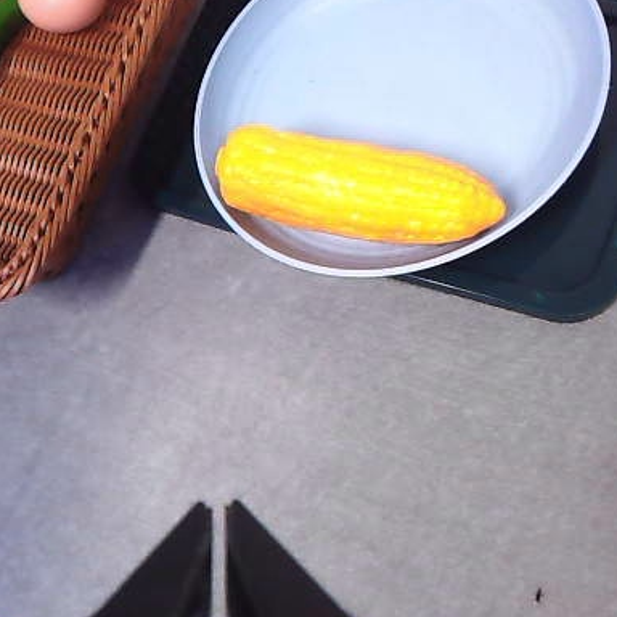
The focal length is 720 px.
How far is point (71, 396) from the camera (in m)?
0.409
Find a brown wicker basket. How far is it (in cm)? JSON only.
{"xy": [34, 143], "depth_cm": 45.6}
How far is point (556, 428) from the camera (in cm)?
31.6
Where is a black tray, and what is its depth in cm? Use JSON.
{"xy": [612, 238], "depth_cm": 32.4}
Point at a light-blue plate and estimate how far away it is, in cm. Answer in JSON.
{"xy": [444, 61], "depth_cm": 37.9}
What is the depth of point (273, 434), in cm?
36.0
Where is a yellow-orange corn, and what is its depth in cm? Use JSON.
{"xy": [359, 183], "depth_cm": 33.0}
